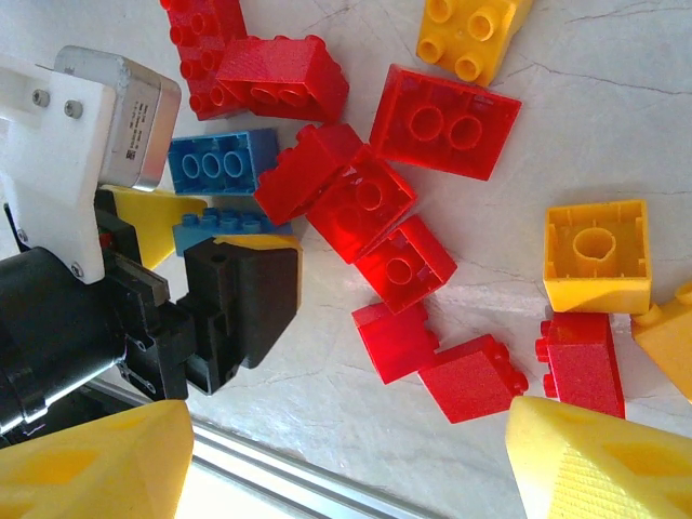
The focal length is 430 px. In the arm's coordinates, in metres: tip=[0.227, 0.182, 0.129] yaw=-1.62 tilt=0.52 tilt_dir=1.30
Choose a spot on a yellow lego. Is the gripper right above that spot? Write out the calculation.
Yellow lego: pixel (597, 269)
Going straight down, the gripper lands at: (477, 257)
Error right in the image ≈ 0.046 m
Error up in the image ≈ 0.010 m (measured in the arm's xy plane; from this camera angle, the point appears below the landing spot)
Image right, in the arm's axes = (cos(yaw), sin(yaw)) = (cos(-1.62), sin(-1.62)) = (-0.049, -0.999)
Image up, in the arm's axes = (-sin(yaw), cos(yaw)) = (0.999, -0.049)
Move = error right × image right + error up × image up = 0.046 × (-0.049, -0.999) + 0.010 × (0.999, -0.049) = (0.008, -0.046) m
Goal = tip + move = (0.227, 0.182) + (0.008, -0.046) = (0.235, 0.136) m
Length of the move = √(0.008² + (-0.046)²) = 0.047 m
Lined up (within 0.02 m)? 0.047 ≥ 0.02, so no
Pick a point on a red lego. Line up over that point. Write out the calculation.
Red lego: pixel (436, 123)
Going straight down, the gripper lands at: (477, 257)
Error right in the image ≈ -0.015 m
Error up in the image ≈ 0.058 m
Image right, in the arm's axes = (cos(yaw), sin(yaw)) = (cos(-1.62), sin(-1.62)) = (-0.049, -0.999)
Image up, in the arm's axes = (-sin(yaw), cos(yaw)) = (0.999, -0.049)
Move = error right × image right + error up × image up = -0.015 × (-0.049, -0.999) + 0.058 × (0.999, -0.049) = (0.059, 0.012) m
Goal = tip + move = (0.227, 0.182) + (0.059, 0.012) = (0.286, 0.194) m
Length of the move = √(0.059² + 0.012²) = 0.060 m
Lined up before moving (within 0.02 m)? 0.060 ≥ 0.02, so no
